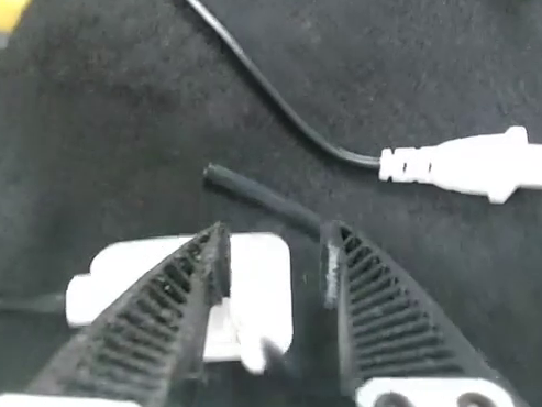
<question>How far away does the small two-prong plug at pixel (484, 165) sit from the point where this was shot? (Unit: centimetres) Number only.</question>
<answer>13.8</answer>
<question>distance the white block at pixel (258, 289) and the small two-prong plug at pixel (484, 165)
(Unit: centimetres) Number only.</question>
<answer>7.1</answer>
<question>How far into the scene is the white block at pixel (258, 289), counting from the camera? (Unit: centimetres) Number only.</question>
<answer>12.7</answer>
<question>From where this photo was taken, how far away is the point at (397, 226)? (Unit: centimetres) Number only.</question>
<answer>15.0</answer>
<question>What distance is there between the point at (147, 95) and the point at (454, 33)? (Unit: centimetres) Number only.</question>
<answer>10.0</answer>
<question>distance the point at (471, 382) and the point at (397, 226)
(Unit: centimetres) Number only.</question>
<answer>7.4</answer>
